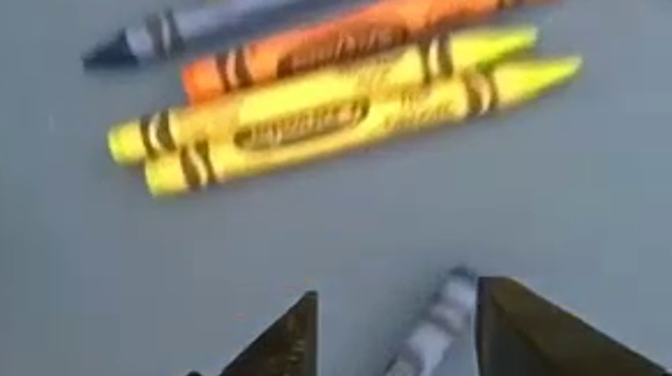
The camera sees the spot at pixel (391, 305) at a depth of 15.6 cm.
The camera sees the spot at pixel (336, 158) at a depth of 16.1 cm.
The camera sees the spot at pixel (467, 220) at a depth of 15.7 cm.
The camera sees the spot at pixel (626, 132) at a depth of 15.6 cm.
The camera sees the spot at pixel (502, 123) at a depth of 15.9 cm.
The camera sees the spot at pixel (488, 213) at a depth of 15.7 cm.
